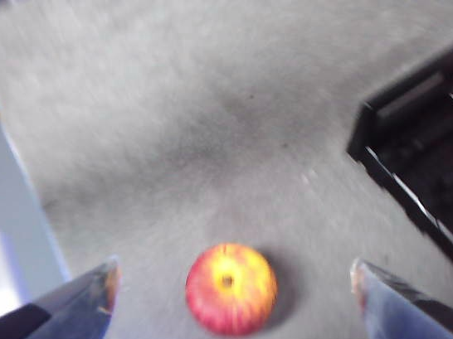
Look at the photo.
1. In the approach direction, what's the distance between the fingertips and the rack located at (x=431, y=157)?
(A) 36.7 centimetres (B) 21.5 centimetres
B
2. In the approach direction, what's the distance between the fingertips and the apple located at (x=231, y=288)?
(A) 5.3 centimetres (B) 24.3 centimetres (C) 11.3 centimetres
C
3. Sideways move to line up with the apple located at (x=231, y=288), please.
left by 0.4 centimetres
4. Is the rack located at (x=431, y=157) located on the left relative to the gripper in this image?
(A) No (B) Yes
A
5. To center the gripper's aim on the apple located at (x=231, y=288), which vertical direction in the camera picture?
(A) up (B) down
B
